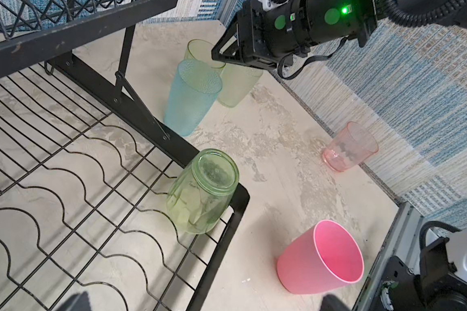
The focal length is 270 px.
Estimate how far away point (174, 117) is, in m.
0.46
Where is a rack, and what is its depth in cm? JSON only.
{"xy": [11, 170], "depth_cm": 33.9}
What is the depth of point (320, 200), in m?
0.56
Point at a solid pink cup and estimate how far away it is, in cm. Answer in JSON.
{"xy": [320, 264], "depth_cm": 34.2}
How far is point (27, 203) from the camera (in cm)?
32.0
